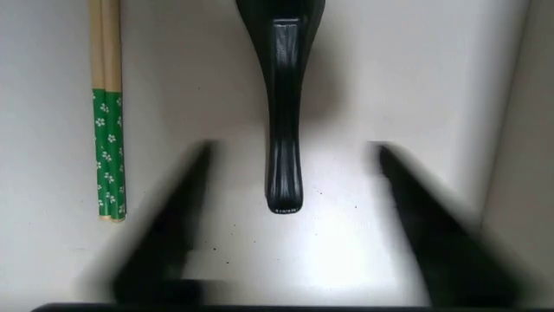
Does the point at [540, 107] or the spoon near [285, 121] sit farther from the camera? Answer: It would be the point at [540, 107].
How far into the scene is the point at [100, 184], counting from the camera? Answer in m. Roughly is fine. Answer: 0.16 m.
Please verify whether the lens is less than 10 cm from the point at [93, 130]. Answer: No.
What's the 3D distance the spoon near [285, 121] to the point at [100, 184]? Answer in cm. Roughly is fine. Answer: Somewhere around 12 cm.
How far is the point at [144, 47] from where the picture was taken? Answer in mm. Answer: 156 mm.
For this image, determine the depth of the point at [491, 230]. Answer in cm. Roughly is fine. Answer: 18 cm or so.
